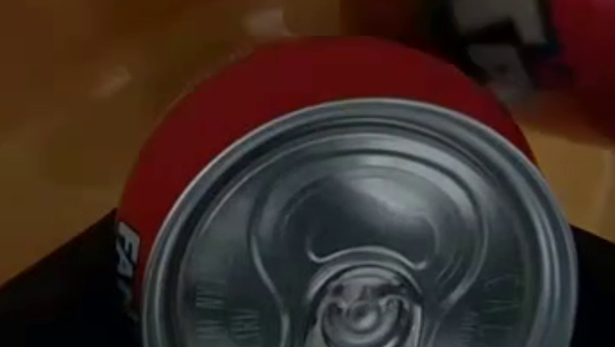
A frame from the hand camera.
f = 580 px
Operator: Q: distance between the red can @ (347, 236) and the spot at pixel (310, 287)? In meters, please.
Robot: 0.008 m
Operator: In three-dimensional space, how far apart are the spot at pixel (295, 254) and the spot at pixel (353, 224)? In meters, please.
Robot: 0.008 m
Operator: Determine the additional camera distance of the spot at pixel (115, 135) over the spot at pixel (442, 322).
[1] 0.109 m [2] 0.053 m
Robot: 1
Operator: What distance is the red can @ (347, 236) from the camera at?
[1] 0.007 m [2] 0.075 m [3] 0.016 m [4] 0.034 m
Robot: 2
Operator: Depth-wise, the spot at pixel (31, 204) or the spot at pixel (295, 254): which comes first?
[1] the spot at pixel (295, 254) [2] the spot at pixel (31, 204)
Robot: 1
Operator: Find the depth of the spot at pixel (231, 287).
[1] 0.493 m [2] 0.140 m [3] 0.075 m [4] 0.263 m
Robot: 3
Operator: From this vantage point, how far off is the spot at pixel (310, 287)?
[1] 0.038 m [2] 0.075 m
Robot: 2
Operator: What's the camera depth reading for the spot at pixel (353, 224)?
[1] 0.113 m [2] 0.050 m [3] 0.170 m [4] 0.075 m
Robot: 4
